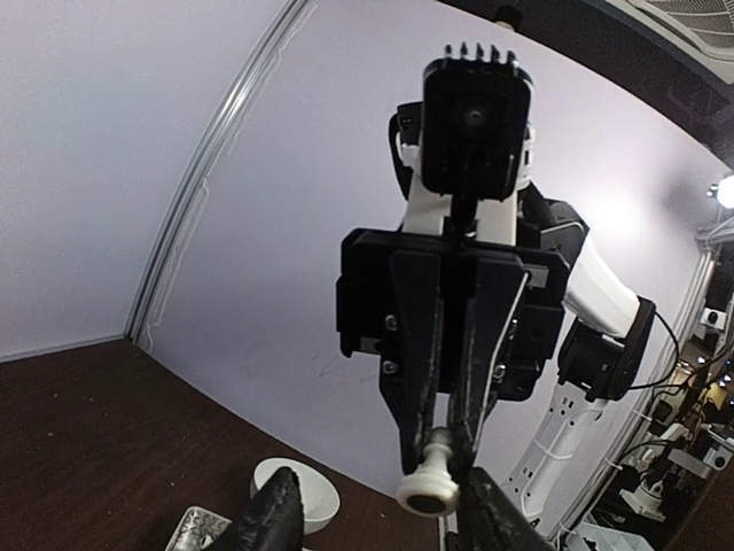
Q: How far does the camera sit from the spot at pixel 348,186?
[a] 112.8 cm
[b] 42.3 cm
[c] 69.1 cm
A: c
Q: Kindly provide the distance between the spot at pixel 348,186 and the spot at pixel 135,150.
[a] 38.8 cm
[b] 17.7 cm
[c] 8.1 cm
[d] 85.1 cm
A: a
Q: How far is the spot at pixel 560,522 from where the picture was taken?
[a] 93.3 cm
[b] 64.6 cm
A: b
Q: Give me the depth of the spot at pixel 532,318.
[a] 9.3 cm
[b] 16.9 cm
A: b
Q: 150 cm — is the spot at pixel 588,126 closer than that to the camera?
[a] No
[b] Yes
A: b
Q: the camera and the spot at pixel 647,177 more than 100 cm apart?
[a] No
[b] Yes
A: a
